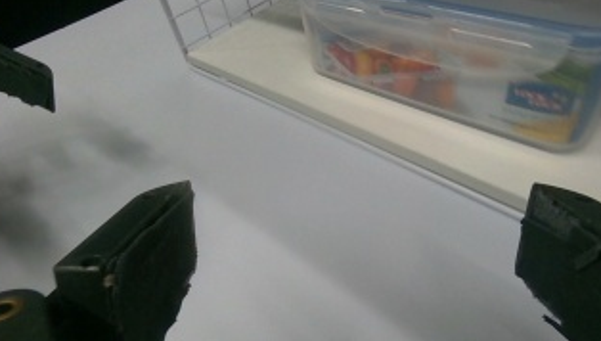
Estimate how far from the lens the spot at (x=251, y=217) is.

about 23.6 cm

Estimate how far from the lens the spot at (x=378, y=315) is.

about 18.0 cm

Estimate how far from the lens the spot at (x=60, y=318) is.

about 6.4 cm

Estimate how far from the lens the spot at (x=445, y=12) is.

about 20.1 cm

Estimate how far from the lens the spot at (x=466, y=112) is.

about 23.2 cm

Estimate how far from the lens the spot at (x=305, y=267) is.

about 20.5 cm

